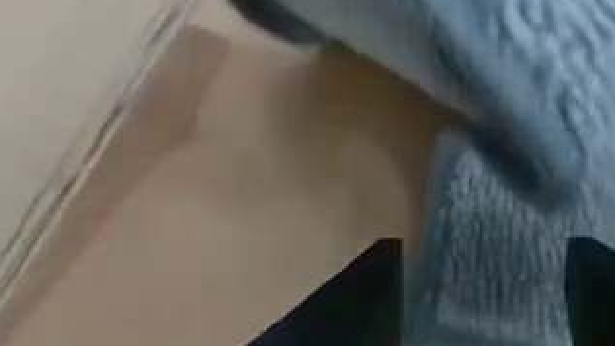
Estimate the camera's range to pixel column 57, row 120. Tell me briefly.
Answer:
Measured from the camera, pixel column 57, row 120 is 0.136 m away.
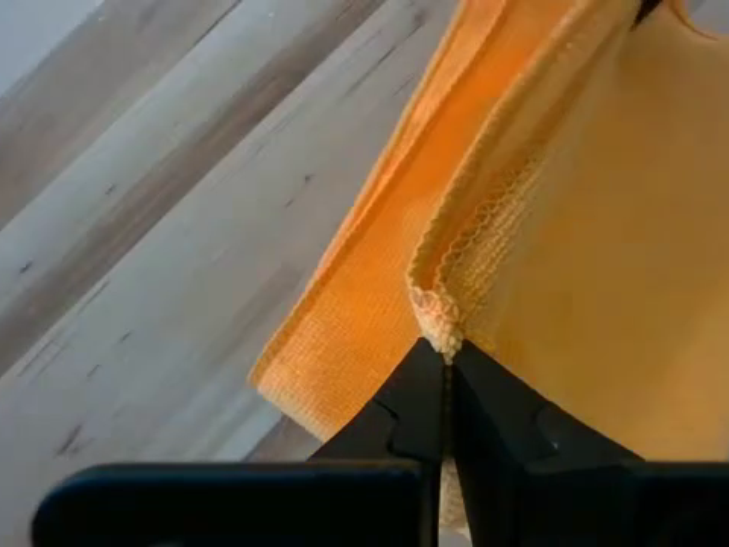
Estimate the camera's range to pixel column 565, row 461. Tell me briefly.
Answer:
Measured from the camera, pixel column 565, row 461 is 0.056 m away.
